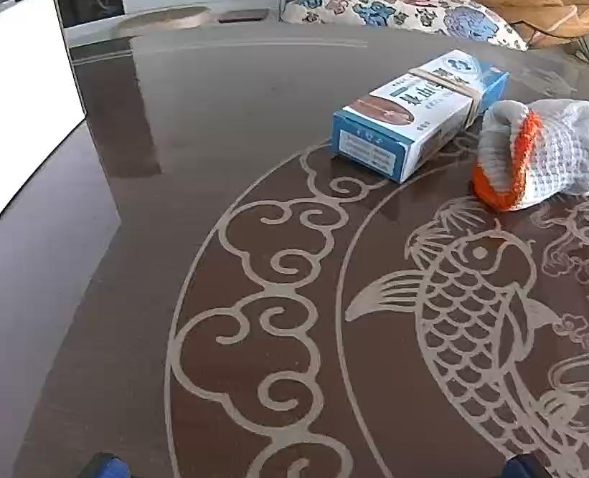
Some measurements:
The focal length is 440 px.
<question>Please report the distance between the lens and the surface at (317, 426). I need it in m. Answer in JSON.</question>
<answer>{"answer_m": 0.115}</answer>
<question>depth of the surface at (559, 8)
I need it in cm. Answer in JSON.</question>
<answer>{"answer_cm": 119.3}</answer>
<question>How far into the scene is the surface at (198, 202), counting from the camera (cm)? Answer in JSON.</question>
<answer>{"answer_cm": 19.3}</answer>
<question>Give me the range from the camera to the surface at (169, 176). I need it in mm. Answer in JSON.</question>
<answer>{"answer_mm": 210}</answer>
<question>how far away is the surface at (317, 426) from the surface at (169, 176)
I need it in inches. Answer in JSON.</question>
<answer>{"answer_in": 5.7}</answer>
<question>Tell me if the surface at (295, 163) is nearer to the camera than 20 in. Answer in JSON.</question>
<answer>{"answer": true}</answer>
